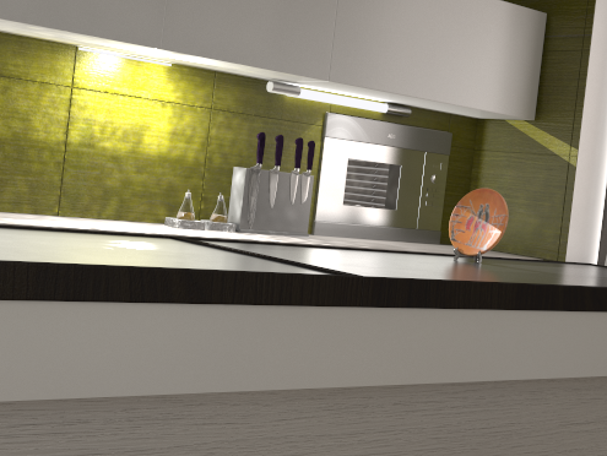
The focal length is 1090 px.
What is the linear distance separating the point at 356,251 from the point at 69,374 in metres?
1.17

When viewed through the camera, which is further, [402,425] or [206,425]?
[402,425]

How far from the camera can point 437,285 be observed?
6.59ft

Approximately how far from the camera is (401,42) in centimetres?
385

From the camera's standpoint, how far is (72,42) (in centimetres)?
339

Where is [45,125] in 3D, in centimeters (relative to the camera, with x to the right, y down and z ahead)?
(-81, -32, 345)

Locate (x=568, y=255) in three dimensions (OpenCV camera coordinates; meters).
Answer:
(1.03, 0.11, 4.18)

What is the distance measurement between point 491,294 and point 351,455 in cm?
44

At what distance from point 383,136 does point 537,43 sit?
72 cm

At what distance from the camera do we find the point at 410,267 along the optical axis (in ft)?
7.60

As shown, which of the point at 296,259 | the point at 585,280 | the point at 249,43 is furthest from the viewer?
the point at 249,43

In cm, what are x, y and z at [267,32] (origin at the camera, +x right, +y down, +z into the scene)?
(-11, -63, 351)

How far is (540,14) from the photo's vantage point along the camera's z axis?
4.27 m

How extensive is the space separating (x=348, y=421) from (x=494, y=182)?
2.47 m

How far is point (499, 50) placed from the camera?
415 centimetres

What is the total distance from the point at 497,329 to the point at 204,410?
0.59 meters

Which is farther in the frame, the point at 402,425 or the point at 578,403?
the point at 578,403

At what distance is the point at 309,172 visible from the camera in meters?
3.89

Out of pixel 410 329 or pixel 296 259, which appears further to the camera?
pixel 296 259

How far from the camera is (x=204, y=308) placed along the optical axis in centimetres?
172

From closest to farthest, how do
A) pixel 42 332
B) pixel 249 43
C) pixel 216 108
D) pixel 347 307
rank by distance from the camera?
pixel 42 332 < pixel 347 307 < pixel 249 43 < pixel 216 108

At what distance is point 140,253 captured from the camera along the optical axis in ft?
6.37

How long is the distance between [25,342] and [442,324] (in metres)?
0.81
